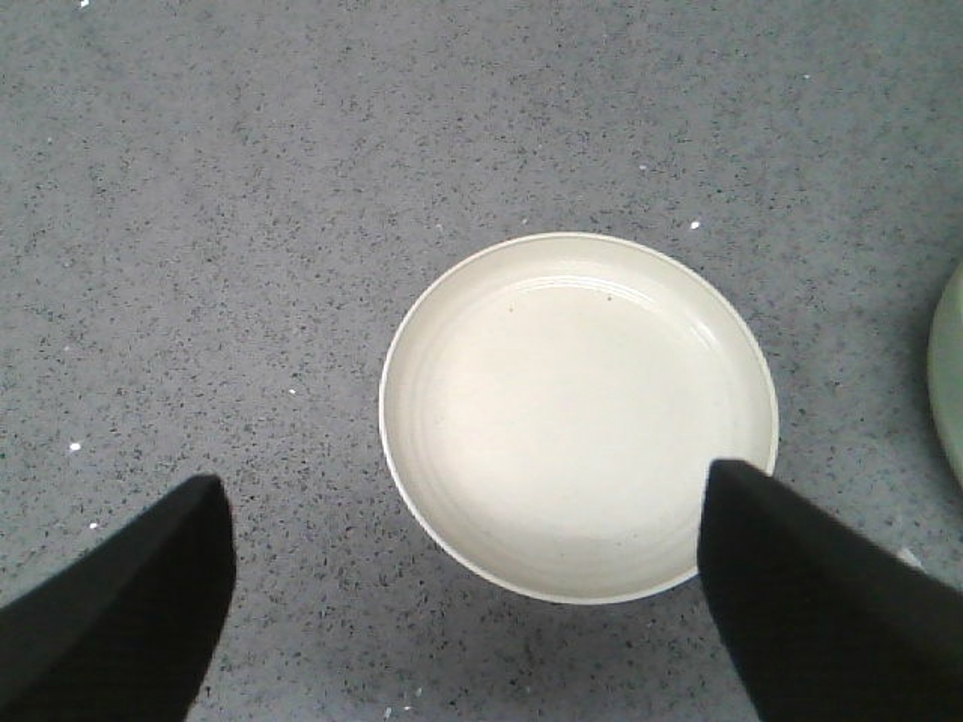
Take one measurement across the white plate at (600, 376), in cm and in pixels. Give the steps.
True size ≈ 19.1 cm
Opposite edges: (462, 563), (681, 267)
Size in pixels = √((681 - 462)² + (563 - 267)²) = 368 px
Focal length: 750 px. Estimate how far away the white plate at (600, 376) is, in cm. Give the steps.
Distance = focal length × true size / size in pixels = 750 × 19.1 / 368 = 38.9 cm
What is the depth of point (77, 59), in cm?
53.6
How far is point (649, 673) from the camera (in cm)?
33.4
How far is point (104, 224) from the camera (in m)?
0.466
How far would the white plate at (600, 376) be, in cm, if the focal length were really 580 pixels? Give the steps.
Distance = focal length × true size / size in pixels = 580 × 19.1 / 368 = 30.1 cm
